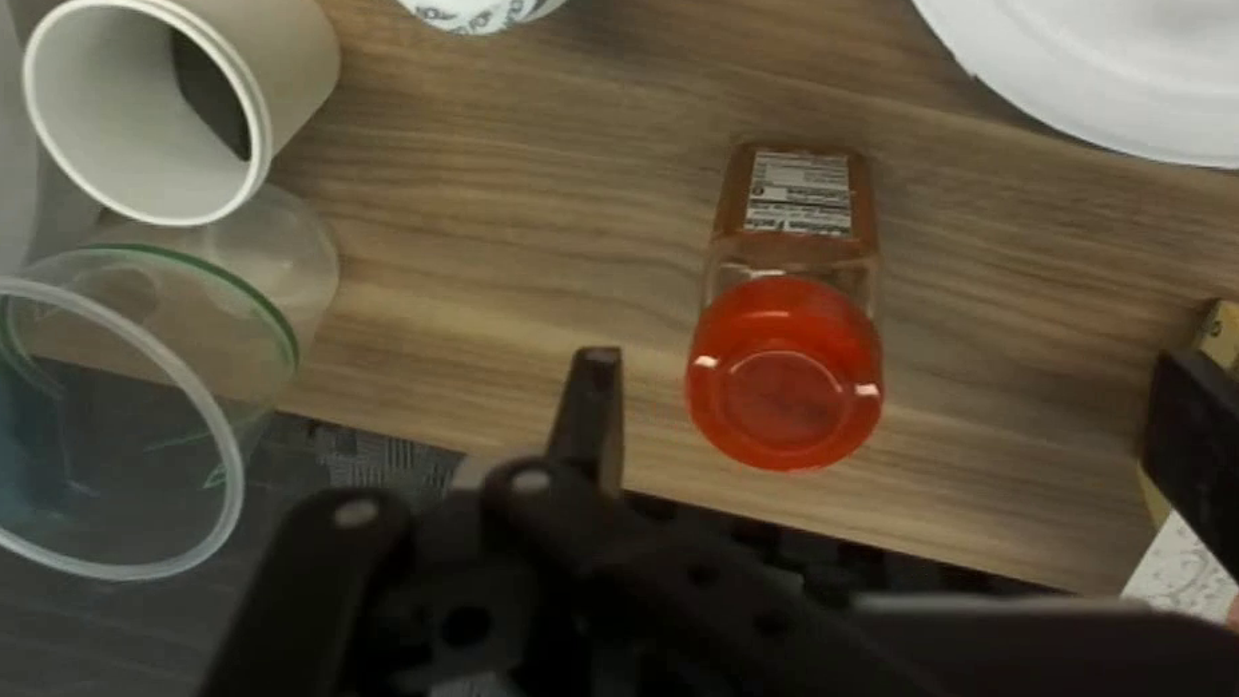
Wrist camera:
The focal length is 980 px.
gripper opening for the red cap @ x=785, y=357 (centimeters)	4.1
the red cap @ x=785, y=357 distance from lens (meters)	0.208
